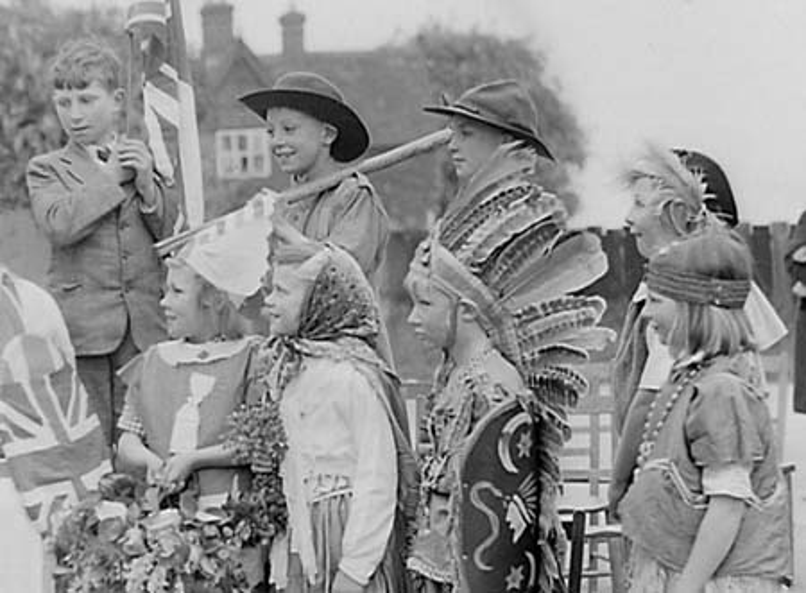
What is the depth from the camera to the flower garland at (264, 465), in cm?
353.1
